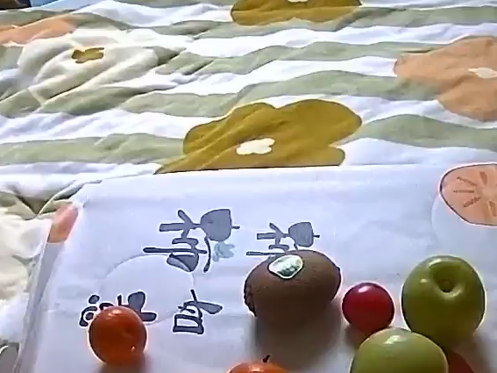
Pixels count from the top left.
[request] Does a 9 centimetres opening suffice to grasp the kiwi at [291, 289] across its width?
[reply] yes
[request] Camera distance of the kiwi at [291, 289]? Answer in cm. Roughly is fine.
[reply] 40 centimetres
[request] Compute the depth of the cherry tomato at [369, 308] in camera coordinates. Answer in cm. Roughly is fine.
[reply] 40 centimetres
